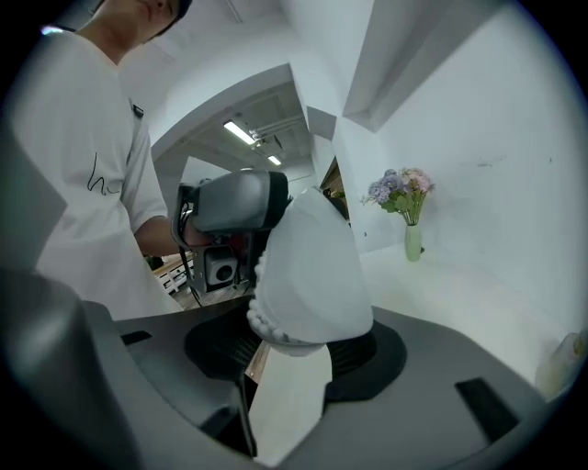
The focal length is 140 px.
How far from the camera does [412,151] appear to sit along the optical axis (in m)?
0.409

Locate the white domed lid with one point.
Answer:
(312,267)

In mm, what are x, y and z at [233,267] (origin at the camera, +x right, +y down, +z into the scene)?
(-64, 38, 136)

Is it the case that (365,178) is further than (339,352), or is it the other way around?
(365,178)

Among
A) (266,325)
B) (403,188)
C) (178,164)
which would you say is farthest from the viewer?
(178,164)

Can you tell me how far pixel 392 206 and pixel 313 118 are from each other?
831 millimetres

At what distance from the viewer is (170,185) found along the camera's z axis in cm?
315.3

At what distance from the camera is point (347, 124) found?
0.658 m

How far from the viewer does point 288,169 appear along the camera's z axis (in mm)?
4845

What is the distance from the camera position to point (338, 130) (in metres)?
0.737

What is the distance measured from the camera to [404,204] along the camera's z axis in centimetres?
33.5

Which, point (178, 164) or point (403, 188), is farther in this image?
point (178, 164)

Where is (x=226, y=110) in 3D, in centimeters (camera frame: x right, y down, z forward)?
(-123.0, -217.7, 189.8)

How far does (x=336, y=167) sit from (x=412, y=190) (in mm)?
1892

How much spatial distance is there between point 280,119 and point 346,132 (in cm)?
292.9

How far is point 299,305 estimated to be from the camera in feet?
0.185

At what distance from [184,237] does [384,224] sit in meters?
0.906

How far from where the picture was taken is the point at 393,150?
1.747ft
